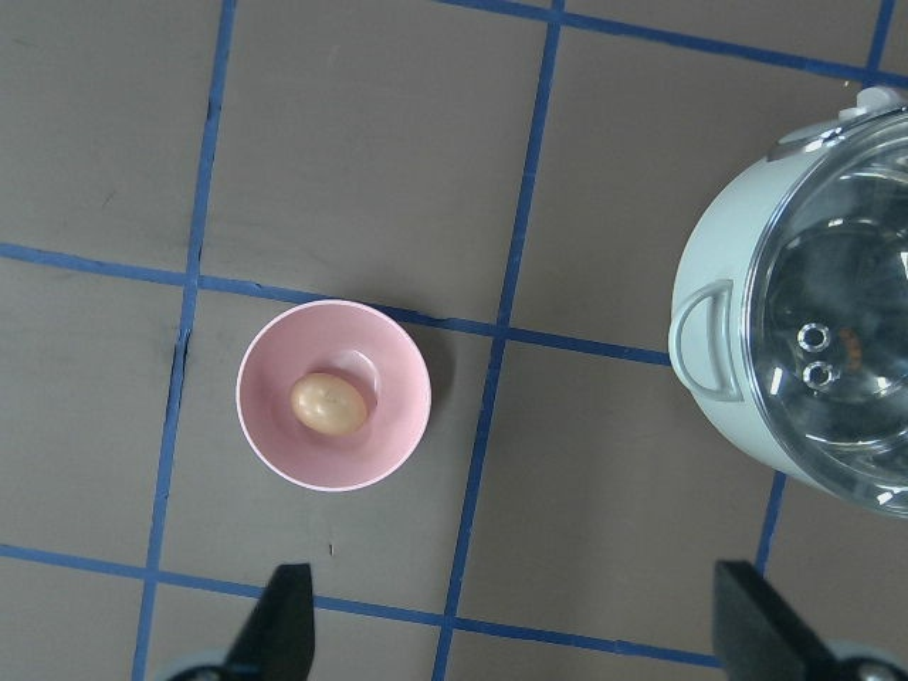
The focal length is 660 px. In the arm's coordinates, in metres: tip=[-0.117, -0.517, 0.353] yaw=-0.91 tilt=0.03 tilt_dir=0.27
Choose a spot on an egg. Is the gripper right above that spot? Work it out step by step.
Egg: at (329, 403)
Where the gripper would land: (469, 380)
Error right in the picture ≈ -0.103 m
Error up in the picture ≈ -0.010 m
Picture right, in the arm's axes = (cos(yaw), sin(yaw)) = (cos(-0.91), sin(-0.91)) = (0.614, -0.790)
Picture up, in the arm's axes = (-sin(yaw), cos(yaw)) = (0.790, 0.614)
Move = error right × picture right + error up × picture up = -0.103 × (0.614, -0.790) + (-0.010) × (0.790, 0.614) = (-0.071, 0.075) m
Target = tip + move = (-0.117, -0.517) + (-0.071, 0.075) = (-0.188, -0.442) m
Length of the move = √((-0.071)² + 0.075²) = 0.103 m
Lined up (within 0.02 m)? 0.103 ≥ 0.02, so no
